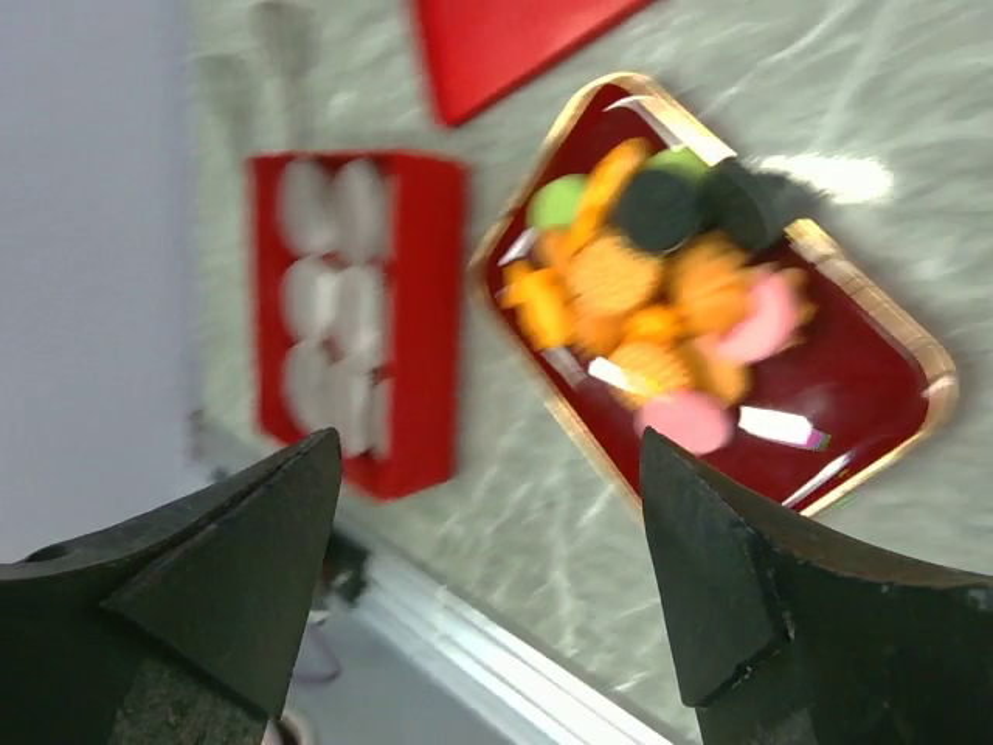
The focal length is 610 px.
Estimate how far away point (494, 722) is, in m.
0.485
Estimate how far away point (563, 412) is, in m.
0.396
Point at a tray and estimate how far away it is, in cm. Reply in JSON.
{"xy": [871, 379], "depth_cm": 27.3}
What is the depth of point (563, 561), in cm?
41.6
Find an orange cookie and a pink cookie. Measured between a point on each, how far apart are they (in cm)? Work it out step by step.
Orange cookie: pixel (612, 278), depth ≈ 31.8 cm
Pink cookie: pixel (691, 418), depth ≈ 31.2 cm
Offset across the image ≈ 8.2 cm
Depth offset = 31.8 - 31.2 = 0.6 cm
Distance = sqrt(offset across the image^2 + depth offset^2) = sqrt(8.2^2 + 0.6^2) = 8.2 cm
